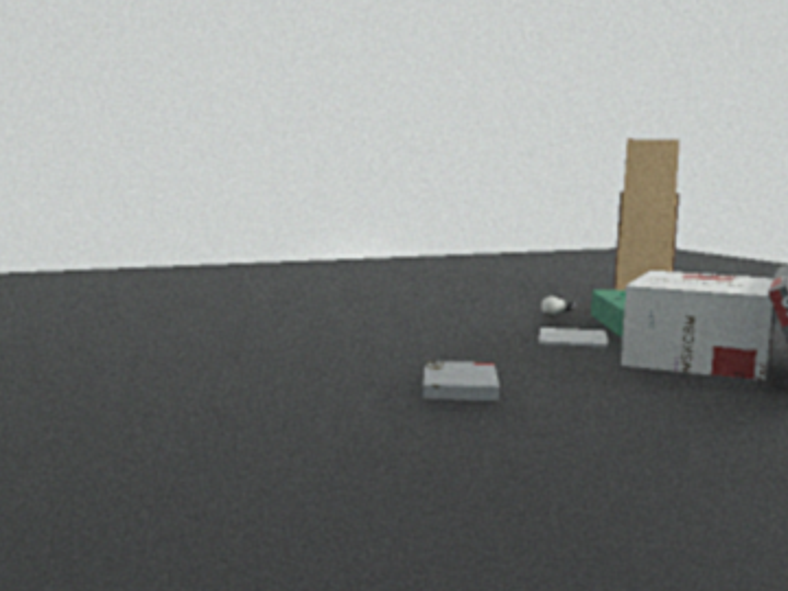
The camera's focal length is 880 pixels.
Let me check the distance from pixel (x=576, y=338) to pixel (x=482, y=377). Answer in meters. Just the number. 0.203
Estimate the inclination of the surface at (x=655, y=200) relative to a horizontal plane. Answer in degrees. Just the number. 70
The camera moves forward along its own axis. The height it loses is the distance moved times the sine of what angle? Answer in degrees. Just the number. 9
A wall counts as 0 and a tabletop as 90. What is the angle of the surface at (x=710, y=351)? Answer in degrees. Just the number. 0
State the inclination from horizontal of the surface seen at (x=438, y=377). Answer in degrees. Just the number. 2
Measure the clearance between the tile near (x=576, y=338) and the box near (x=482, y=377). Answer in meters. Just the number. 0.131
